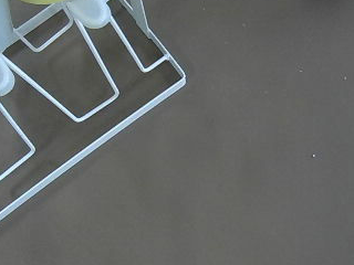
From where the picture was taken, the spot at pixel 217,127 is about 44.9 cm away.
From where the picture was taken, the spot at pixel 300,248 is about 41.7 cm away.
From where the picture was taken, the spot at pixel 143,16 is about 44.6 cm away.
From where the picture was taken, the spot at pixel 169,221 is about 42.8 cm away.
